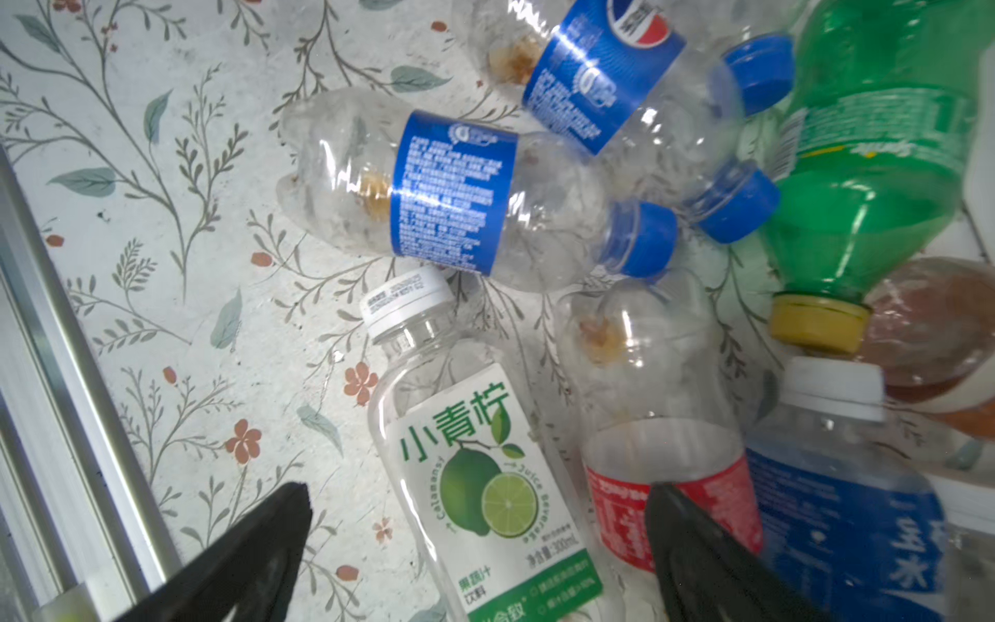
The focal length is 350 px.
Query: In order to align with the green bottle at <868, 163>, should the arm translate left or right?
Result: Should be right.
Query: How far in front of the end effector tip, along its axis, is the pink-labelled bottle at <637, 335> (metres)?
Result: It's 0.046 m.
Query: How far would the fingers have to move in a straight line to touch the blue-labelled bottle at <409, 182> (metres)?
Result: Looks like 0.098 m.
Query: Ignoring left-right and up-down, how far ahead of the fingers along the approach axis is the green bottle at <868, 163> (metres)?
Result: 0.076 m.
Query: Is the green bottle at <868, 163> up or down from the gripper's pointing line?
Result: The gripper should go up.
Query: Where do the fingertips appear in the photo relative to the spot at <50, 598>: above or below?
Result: The fingertips appear above the spot at <50, 598> in the photo.
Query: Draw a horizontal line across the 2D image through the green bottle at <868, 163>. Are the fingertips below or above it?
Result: The fingertips appear below the green bottle at <868, 163> in the 2D image.
